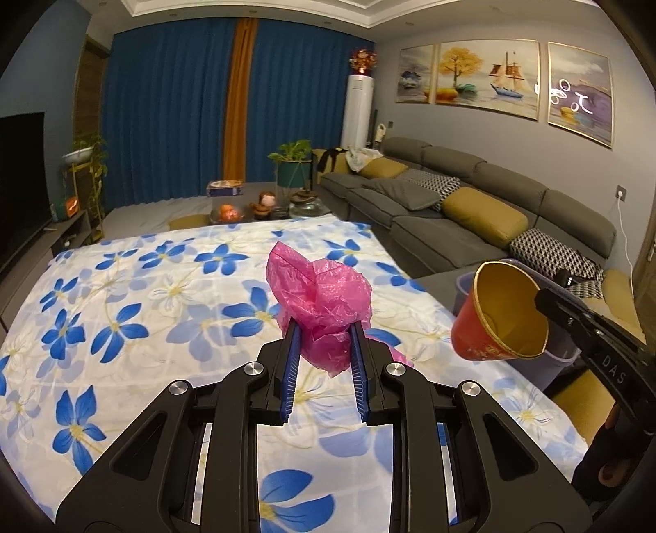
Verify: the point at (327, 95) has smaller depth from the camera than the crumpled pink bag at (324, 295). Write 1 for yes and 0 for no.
0

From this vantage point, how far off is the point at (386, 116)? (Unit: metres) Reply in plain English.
It's 2.91 m away.

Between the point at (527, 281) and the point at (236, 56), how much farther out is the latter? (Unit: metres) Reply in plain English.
Something like 2.01 m.

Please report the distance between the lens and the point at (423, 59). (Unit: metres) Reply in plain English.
Somewhere near 2.03 m.

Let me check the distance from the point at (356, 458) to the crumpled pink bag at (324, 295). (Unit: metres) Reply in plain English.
It's about 0.17 m.

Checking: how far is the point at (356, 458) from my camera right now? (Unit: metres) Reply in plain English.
Depth: 0.17 m.

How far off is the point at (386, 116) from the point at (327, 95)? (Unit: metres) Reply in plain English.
They're about 0.85 m apart.

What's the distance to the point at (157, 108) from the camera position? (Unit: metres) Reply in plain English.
Maybe 2.08 m.

